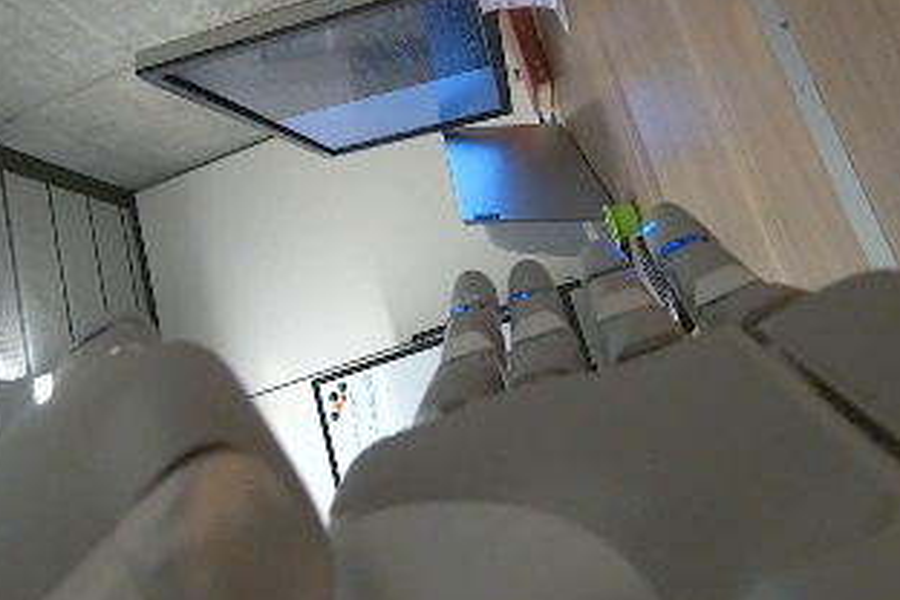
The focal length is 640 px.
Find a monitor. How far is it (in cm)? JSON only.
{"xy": [364, 67], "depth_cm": 75.8}
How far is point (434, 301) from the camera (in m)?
2.352
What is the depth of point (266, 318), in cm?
245.6
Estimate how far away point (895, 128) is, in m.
0.210
